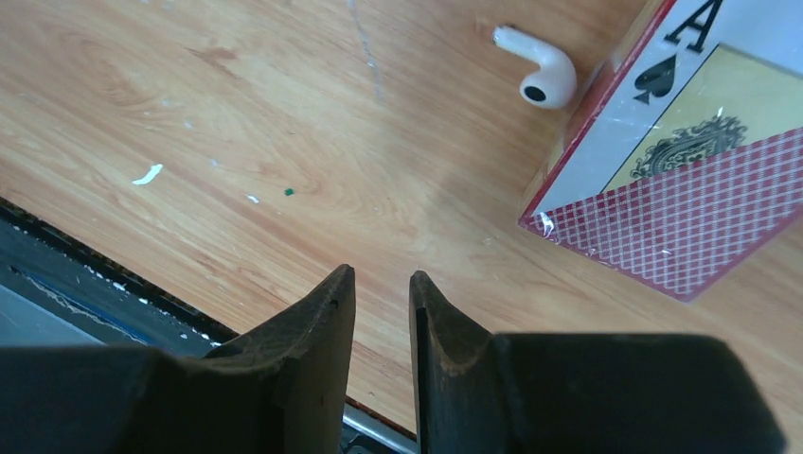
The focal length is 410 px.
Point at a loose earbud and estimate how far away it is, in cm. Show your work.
Pixel: (541, 76)
Endpoints: (523, 32), (561, 107)
Size in pixels = √((561 − 523)² + (107 − 32)²) = 84 px
Physical size ≈ 2.6 cm
Depth = focal length × physical size / size in pixels = 410 × 2.6 / 84 = 12.7 cm
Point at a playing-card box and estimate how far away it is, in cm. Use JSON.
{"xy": [681, 181], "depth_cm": 11.7}
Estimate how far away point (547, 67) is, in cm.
12.6
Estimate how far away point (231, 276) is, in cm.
26.2
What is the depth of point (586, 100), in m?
0.126
